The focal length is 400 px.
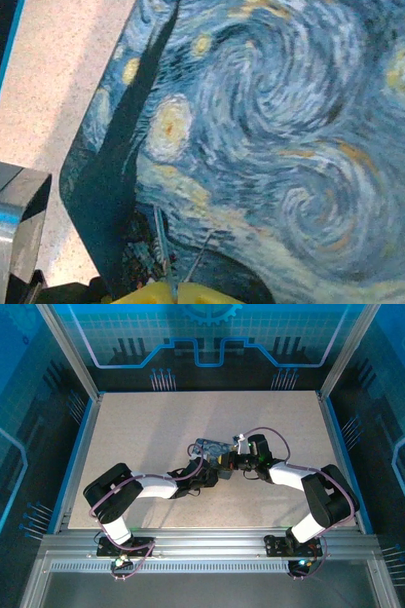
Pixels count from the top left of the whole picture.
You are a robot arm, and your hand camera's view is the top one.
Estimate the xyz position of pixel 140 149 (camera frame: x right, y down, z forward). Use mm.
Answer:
(-22, -1, 143)

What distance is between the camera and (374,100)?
85mm

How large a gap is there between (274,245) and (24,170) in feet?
0.277

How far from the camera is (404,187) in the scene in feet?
0.256

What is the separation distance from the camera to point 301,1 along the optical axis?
0.103m

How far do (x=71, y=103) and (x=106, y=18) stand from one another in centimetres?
8.6

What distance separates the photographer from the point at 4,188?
0.368 ft

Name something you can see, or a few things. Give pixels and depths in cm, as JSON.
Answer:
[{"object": "key", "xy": [160, 231], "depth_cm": 12.7}]

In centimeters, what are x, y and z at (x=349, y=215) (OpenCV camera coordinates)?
(3.0, 1.3, 8.5)

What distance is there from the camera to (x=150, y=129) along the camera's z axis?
5.55 inches

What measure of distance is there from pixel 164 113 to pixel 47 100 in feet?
1.103

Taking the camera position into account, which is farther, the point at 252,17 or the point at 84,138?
the point at 84,138

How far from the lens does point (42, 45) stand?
481 millimetres

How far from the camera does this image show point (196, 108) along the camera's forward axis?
0.126 metres

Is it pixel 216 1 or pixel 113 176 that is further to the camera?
pixel 113 176

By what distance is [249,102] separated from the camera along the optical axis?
11.0 cm

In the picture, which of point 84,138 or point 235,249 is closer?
point 235,249
